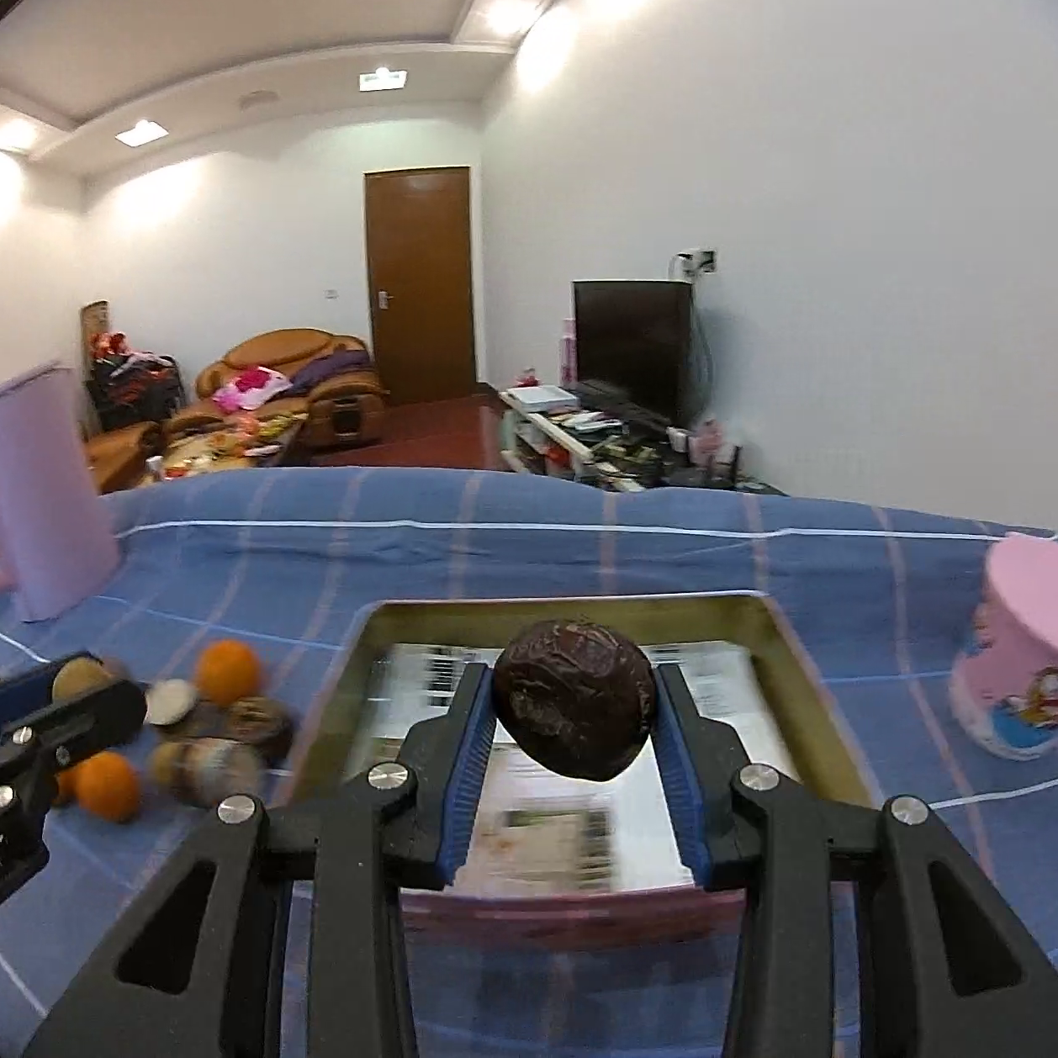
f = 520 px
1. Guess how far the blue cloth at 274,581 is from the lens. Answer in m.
Approximately 0.320 m.
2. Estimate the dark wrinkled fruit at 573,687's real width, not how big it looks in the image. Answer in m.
Approximately 0.036 m.
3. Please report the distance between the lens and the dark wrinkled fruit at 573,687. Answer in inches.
Approximately 4.0 in.
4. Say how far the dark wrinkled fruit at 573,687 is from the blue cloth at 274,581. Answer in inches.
Approximately 11.8 in.
